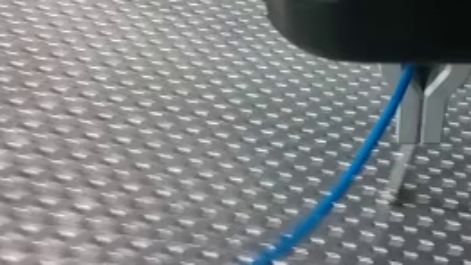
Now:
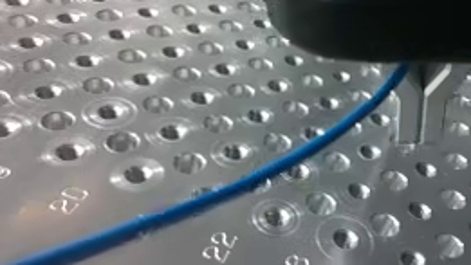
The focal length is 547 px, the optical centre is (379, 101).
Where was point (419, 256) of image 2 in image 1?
out of view
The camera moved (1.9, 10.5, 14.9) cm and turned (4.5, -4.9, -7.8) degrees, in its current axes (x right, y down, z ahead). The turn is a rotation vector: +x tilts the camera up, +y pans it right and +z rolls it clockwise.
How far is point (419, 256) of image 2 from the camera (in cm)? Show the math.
In image 1: out of view, so can't triangulate
Depth by eye ≈ 15.5 cm
